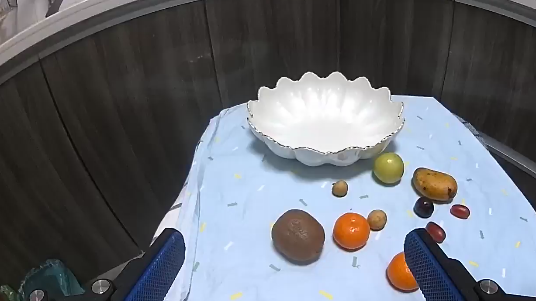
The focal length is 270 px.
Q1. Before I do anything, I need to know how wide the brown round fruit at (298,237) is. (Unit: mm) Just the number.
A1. 63

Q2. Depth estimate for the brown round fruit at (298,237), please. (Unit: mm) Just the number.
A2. 281

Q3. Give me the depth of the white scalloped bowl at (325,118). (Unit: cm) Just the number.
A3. 54.9

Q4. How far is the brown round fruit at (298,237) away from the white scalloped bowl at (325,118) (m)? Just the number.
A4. 0.319

